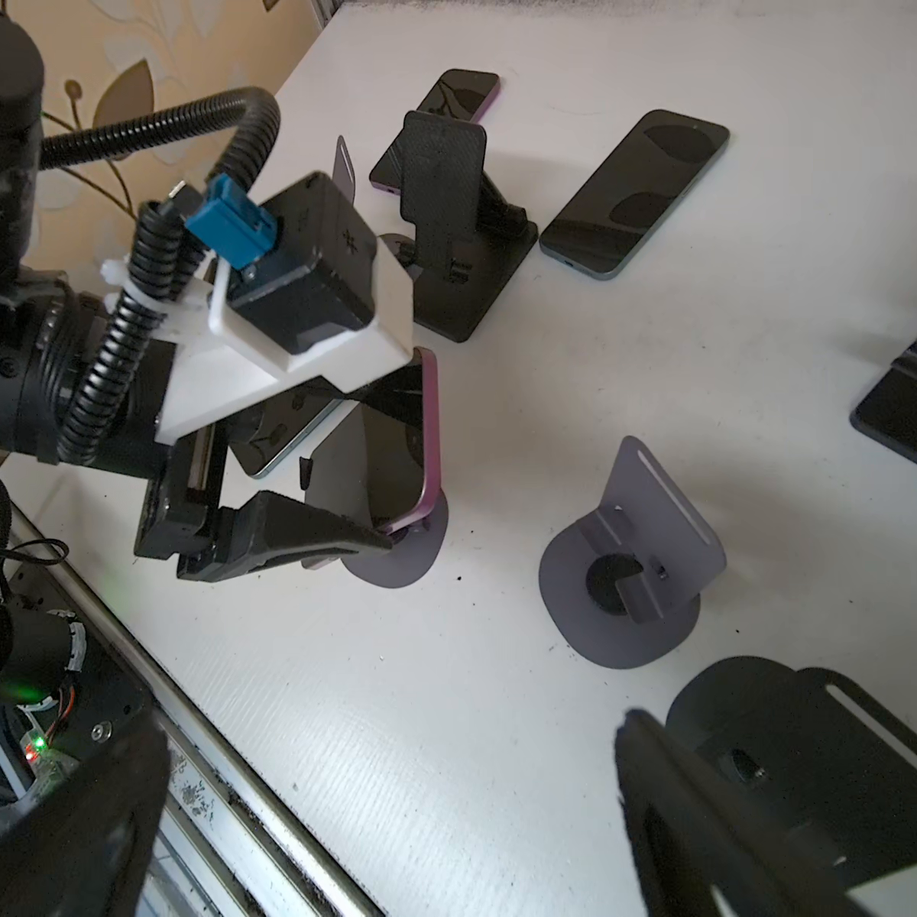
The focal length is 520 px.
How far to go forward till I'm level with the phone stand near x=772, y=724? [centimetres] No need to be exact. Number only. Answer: 7
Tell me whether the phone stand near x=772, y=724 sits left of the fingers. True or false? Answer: false
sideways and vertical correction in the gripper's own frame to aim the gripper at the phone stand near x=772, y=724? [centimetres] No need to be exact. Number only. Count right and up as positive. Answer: 14, -9
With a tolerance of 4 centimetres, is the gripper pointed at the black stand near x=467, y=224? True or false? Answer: false
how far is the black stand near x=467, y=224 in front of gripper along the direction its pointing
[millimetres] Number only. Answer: 321
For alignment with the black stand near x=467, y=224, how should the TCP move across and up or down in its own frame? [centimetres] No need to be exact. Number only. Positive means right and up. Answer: 5, 6
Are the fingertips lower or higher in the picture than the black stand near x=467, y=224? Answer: lower
